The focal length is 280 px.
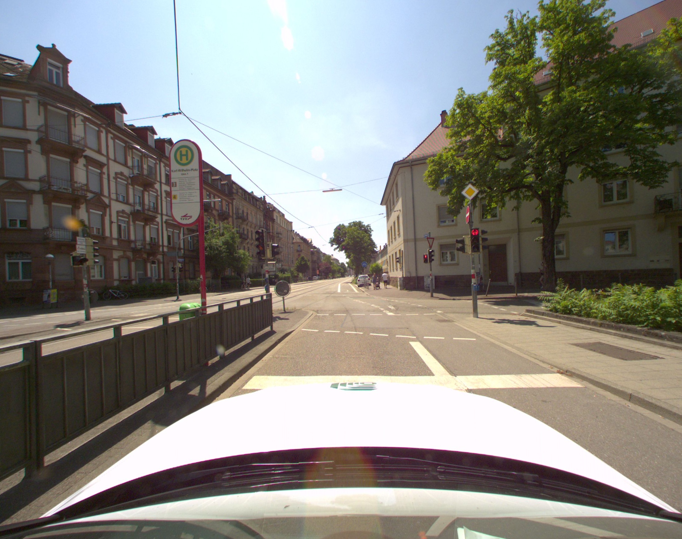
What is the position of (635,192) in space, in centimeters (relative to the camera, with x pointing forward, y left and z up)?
(1582, -1694, 437)

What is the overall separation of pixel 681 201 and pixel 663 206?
51.6 inches

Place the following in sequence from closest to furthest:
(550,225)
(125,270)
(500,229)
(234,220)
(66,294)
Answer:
(550,225) < (500,229) < (66,294) < (125,270) < (234,220)

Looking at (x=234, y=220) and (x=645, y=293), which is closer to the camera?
(x=645, y=293)

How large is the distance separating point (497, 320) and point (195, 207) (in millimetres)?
8648

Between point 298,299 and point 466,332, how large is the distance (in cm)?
1331

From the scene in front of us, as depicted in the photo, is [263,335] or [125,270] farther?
[125,270]

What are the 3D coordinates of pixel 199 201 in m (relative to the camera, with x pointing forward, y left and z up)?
(4.72, 2.29, 1.09)

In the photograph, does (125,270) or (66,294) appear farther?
(125,270)

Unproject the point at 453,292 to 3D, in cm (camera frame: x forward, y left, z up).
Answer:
(1899, -769, -157)

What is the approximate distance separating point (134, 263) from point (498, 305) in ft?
106

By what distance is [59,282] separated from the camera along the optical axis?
72.7 ft

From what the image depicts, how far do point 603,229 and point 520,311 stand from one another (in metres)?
12.0

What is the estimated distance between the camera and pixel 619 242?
16388 mm

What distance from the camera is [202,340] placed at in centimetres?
436

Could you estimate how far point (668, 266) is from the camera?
14940mm

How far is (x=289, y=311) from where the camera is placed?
38.6 ft

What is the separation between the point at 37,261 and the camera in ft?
70.2

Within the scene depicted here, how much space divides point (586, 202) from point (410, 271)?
1201cm

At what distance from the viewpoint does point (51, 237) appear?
69.7ft

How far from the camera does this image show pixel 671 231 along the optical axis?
1488 centimetres

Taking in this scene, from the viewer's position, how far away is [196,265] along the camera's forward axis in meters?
39.7

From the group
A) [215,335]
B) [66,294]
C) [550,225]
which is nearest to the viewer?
[215,335]
